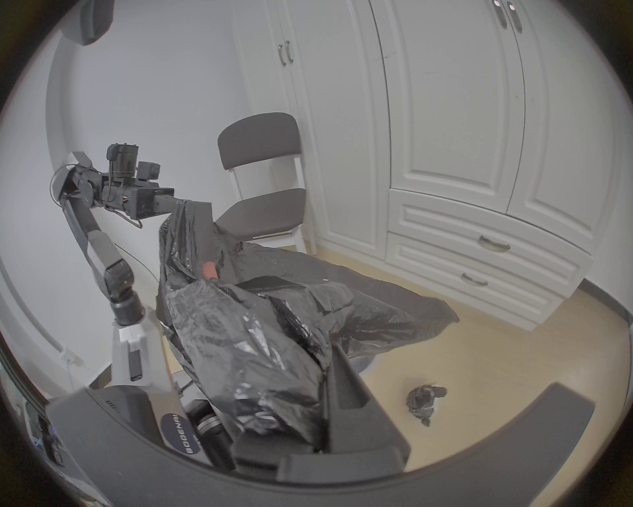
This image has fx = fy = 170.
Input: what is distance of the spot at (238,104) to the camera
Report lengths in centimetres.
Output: Estimated at 74.1 cm.
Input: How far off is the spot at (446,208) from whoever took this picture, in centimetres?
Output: 46.3 cm, roughly.
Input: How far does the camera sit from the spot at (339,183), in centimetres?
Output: It's roughly 72.4 cm from the lens.
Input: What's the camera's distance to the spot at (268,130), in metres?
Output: 0.626 m from the camera.
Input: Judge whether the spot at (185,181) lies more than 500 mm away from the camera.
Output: Yes
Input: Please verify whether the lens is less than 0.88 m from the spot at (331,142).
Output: Yes
